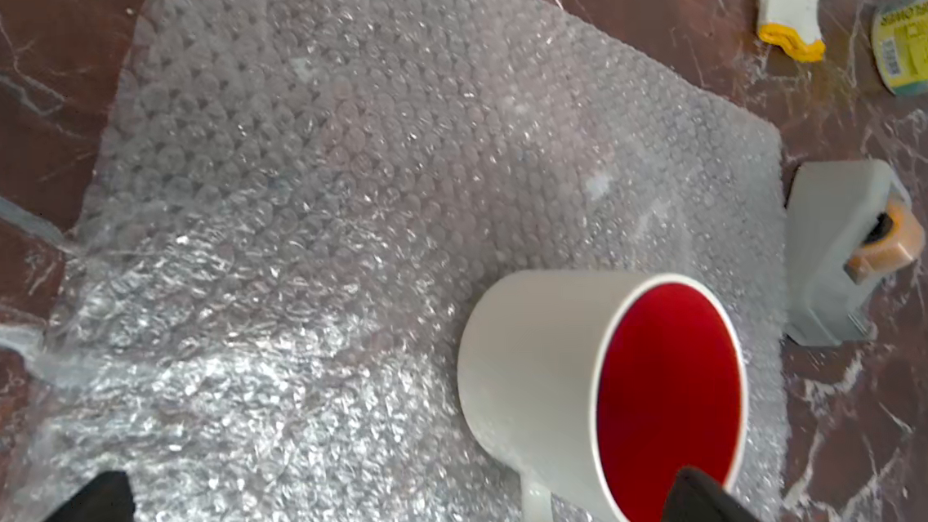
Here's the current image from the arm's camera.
Q: how far are the fingertips from the tape dispenser located at [855, 234]?
(A) 58.3 cm
(B) 39.4 cm
(B) 39.4 cm

I'm aiming for the mug located at [643, 381]: left or right from here?
(A) left
(B) right
(B) right

Euclidean distance, fingertips → the bubble wrap located at [381, 136]?
(A) 16.1 cm
(B) 8.2 cm
(A) 16.1 cm

